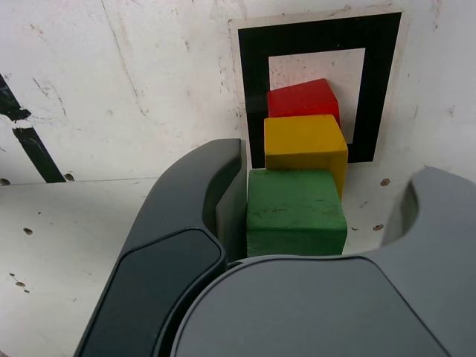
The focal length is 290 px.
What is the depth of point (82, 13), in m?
0.18
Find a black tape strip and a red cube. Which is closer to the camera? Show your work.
Black tape strip: pixel (27, 137), depth ≈ 23.3 cm
Red cube: pixel (309, 98), depth ≈ 17.3 cm
Comparison: 17.3 < 23.3
Closer: red cube
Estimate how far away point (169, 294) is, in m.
0.06
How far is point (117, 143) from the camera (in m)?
0.23
